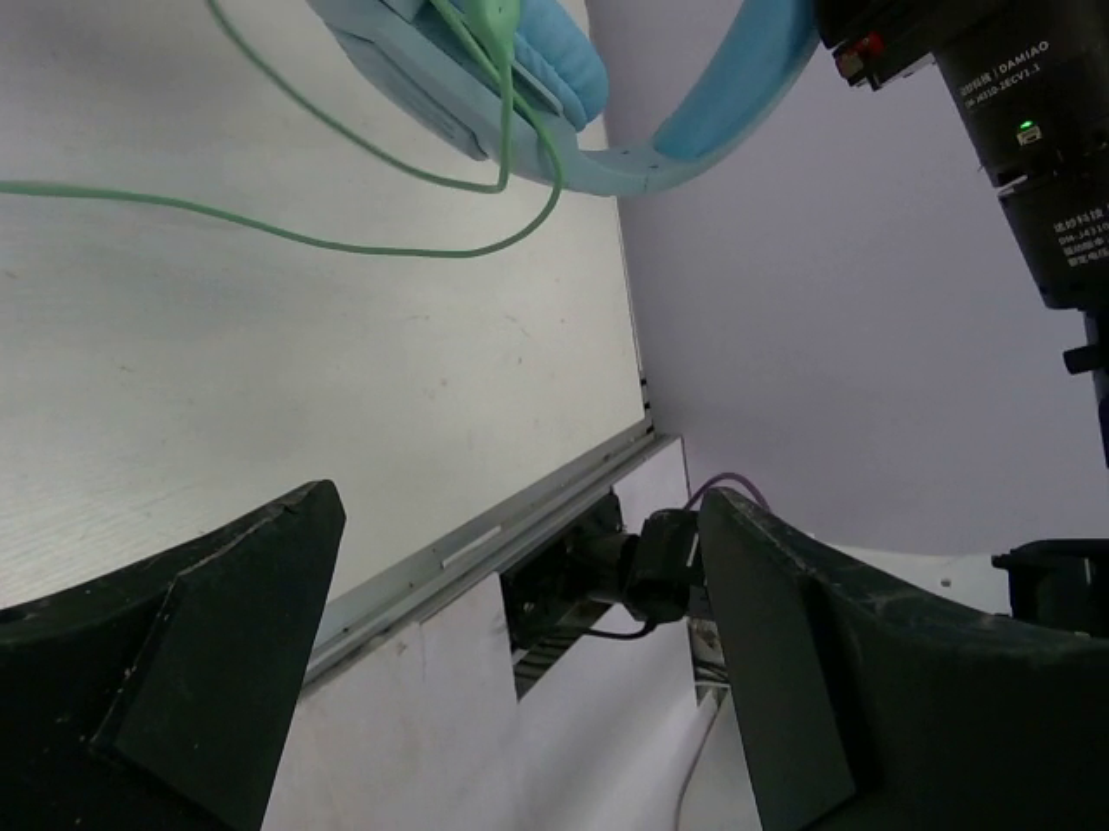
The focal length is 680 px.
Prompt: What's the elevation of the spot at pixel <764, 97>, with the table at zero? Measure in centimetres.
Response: 25.7

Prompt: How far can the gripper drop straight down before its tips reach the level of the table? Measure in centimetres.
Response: 24.3

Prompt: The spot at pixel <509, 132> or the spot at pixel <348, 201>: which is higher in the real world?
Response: spot at pixel <509, 132>

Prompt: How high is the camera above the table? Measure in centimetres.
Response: 32.9

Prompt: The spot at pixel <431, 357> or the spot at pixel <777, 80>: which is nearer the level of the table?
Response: spot at pixel <431, 357>

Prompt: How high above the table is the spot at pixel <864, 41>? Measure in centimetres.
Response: 29.8

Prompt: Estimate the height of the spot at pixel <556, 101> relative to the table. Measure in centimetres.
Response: 20.9

